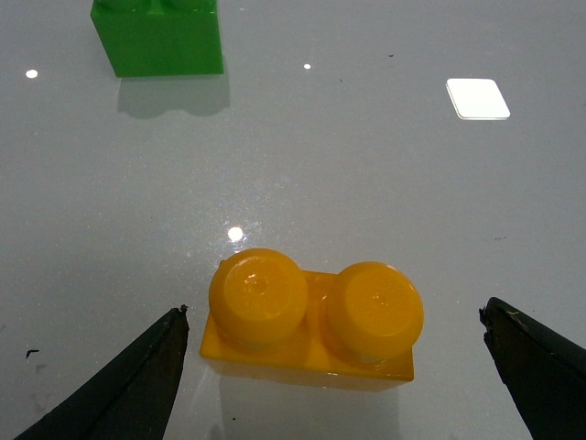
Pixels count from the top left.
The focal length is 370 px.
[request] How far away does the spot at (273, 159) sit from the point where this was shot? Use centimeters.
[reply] 19.6 centimeters.
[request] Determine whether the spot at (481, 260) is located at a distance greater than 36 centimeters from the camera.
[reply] No.
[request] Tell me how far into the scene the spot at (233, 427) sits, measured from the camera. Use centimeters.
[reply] 13.2 centimeters.
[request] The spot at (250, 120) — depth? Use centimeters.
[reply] 20.8 centimeters.
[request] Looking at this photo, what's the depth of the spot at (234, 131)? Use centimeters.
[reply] 20.3 centimeters.
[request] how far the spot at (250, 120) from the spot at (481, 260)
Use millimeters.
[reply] 142 millimeters.
